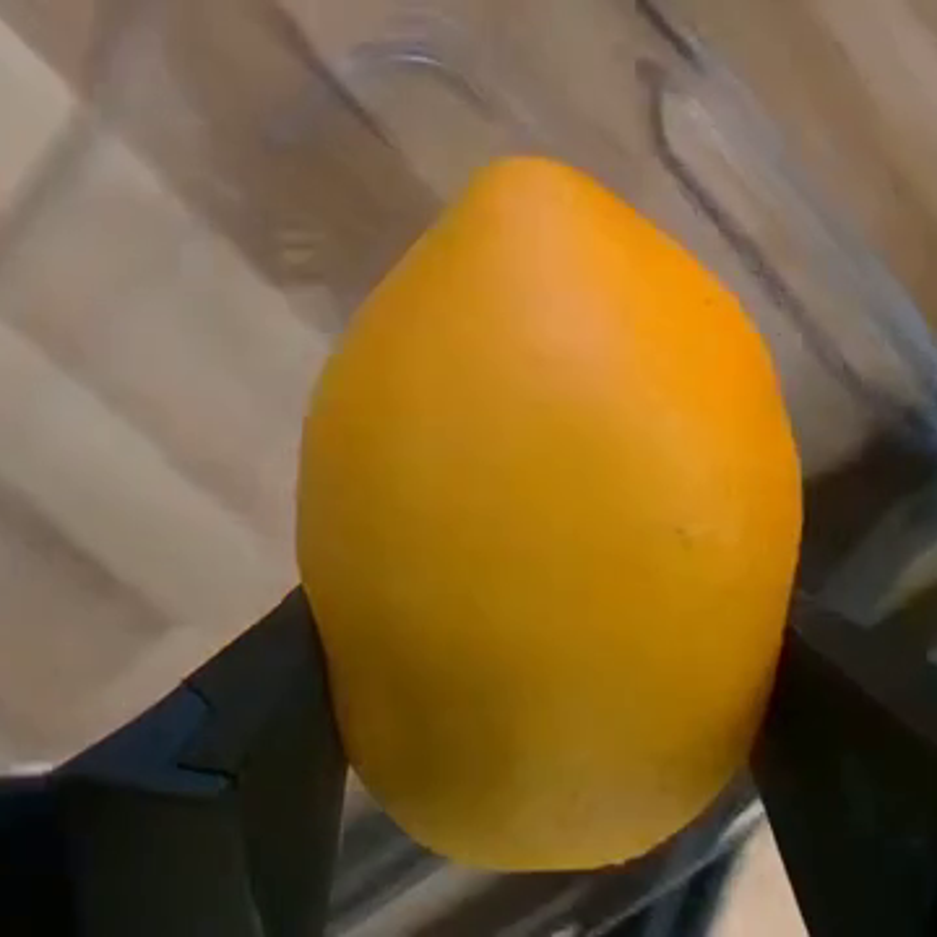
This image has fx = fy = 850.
Q: Could you tell me how long the orange lemon is in the real world in cm?
A: 7.4 cm
Q: From this photo, how wide is the orange lemon in cm?
A: 5.0 cm
